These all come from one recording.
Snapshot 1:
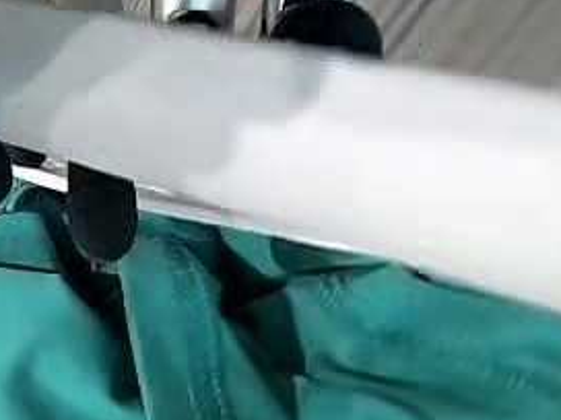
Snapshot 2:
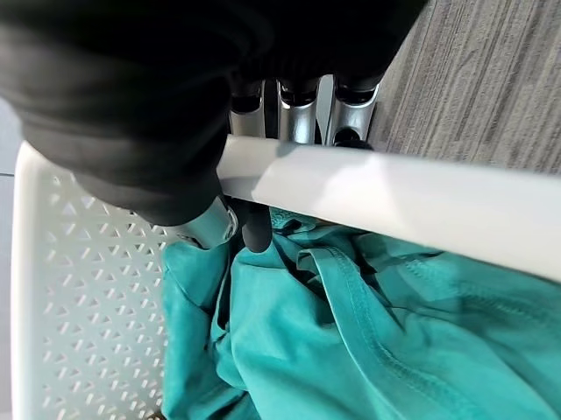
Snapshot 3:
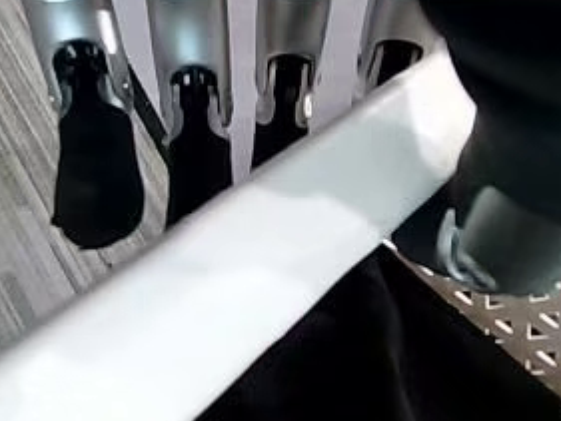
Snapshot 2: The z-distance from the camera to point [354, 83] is 95 mm.
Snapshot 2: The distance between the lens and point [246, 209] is 105 mm.
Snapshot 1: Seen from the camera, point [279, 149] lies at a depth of 89 mm.
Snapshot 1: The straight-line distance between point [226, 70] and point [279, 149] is 14 mm.
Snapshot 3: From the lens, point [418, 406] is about 206 mm away.
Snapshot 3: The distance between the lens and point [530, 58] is 66 mm.
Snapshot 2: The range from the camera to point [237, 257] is 164 mm.
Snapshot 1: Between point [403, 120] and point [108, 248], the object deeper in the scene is point [108, 248].
